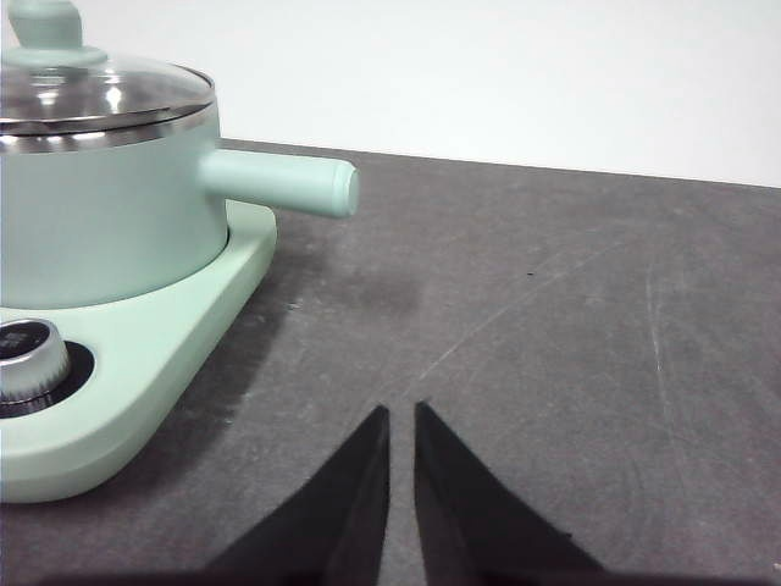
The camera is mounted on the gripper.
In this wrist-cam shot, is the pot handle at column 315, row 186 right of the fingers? no
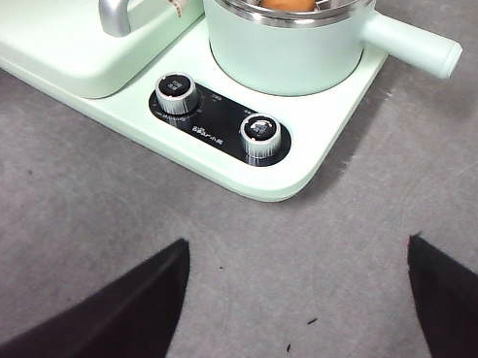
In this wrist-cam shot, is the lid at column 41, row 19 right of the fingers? no
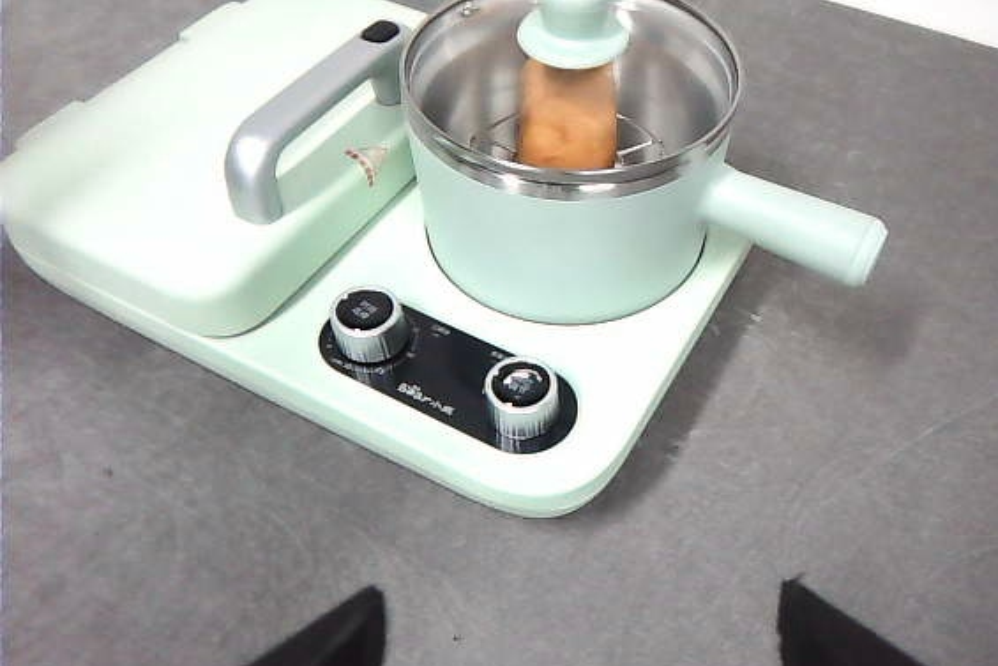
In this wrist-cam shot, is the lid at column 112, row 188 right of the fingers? no
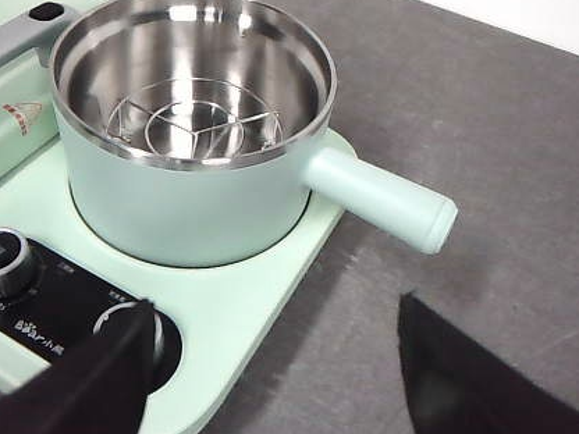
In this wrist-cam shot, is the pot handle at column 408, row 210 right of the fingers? yes
